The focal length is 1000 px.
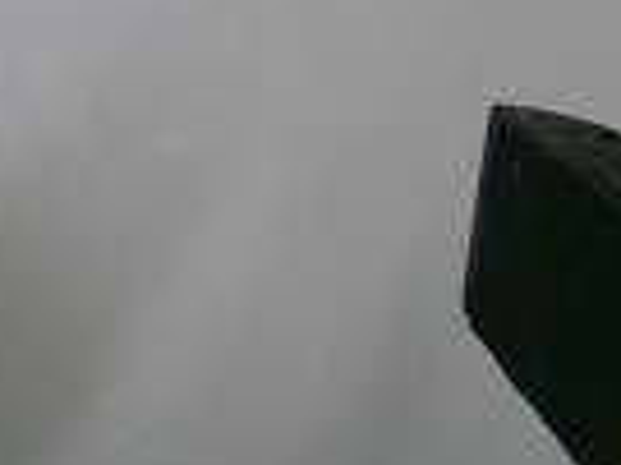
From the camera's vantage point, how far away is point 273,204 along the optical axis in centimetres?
15.7

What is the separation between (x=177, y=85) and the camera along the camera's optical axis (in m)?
0.155

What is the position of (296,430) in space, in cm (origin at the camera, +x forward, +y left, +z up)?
(15.1, 0.3, -2.9)

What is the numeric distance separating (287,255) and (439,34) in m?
0.048

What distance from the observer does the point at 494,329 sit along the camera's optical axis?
110 mm

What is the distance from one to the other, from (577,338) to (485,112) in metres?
0.084

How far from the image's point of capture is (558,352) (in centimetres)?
9.9

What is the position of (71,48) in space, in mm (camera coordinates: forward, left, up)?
(150, 37, 28)

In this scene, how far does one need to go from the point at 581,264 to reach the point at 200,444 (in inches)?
2.71

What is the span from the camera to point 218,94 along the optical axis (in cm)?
15.8

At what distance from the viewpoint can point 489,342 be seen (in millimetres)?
111

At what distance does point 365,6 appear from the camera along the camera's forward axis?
0.561 feet

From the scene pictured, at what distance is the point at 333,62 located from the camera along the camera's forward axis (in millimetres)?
166

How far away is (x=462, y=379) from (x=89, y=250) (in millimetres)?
60

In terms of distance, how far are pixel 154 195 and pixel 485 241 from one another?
0.184 feet

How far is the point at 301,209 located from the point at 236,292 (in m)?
0.017

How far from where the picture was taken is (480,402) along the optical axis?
16.3 centimetres

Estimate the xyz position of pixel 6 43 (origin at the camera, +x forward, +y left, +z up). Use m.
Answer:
(0.146, 0.046, 0.029)
